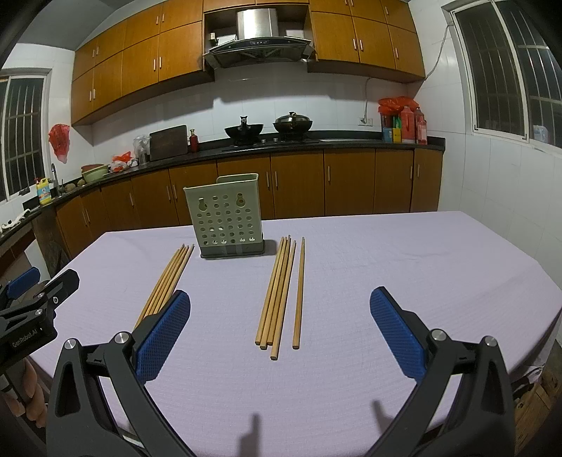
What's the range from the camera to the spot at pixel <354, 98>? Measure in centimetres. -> 178.6 centimetres, roughly.
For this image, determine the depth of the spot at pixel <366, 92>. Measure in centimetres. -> Its depth is about 175.7 centimetres.
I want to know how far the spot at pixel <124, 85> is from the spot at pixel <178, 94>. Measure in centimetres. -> 58.3 centimetres or so.
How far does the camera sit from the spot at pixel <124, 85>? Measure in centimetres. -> The camera is 123.1 centimetres from the spot at pixel <124, 85>.
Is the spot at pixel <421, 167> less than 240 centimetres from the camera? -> yes
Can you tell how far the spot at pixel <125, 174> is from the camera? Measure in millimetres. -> Looks like 1387 millimetres.
